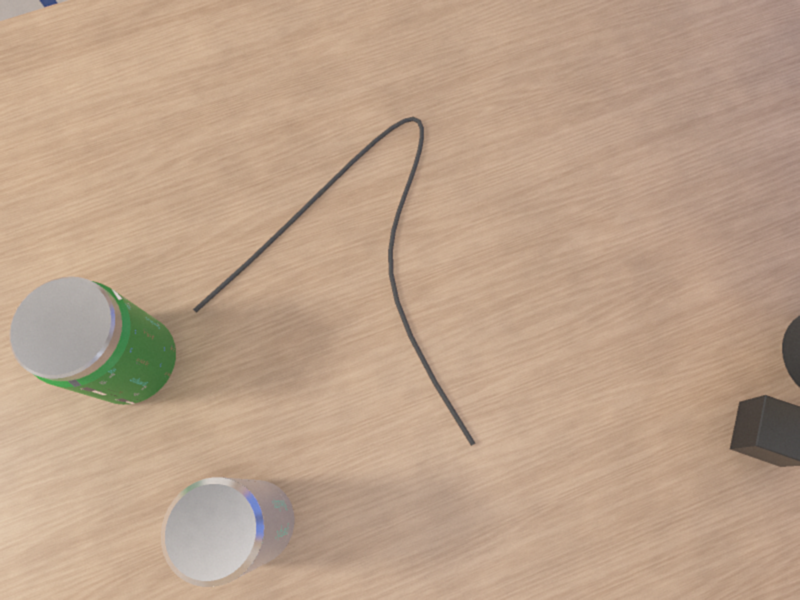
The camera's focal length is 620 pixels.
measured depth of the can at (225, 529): 15.5 inches.
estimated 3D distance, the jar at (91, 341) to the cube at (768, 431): 20.1 inches.
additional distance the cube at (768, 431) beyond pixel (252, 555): 3.7 inches.
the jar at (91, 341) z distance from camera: 17.0 inches.
